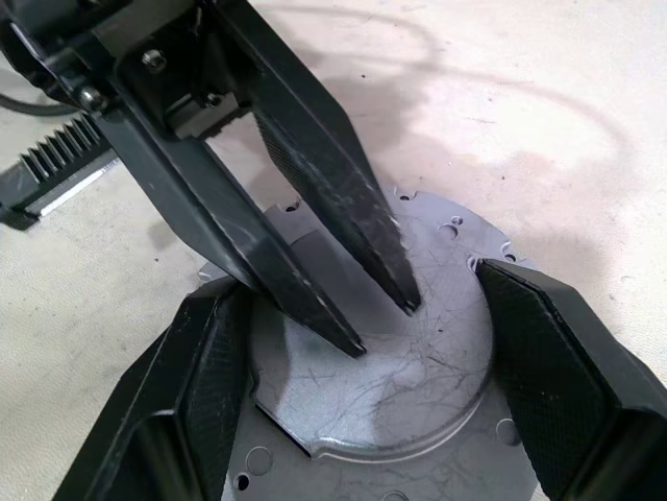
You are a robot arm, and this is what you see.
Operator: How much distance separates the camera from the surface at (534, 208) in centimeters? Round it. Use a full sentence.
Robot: Looking through the camera, the surface at (534, 208) is about 16 cm away.
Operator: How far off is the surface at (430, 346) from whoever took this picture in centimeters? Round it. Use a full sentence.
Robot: The distance from the camera to the surface at (430, 346) comes out to 9 cm.
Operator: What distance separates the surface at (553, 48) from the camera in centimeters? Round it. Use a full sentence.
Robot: Seen from the camera, the surface at (553, 48) lies at a depth of 21 cm.
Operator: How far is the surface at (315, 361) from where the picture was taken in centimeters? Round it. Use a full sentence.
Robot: The estimated depth of the surface at (315, 361) from the camera is 9 cm.
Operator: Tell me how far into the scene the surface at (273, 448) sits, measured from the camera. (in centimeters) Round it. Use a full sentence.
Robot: The estimated depth of the surface at (273, 448) from the camera is 8 cm.
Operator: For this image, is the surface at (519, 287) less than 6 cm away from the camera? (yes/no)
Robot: No
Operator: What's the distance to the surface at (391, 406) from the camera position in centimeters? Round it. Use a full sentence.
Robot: The z-distance from the camera to the surface at (391, 406) is 8 cm.
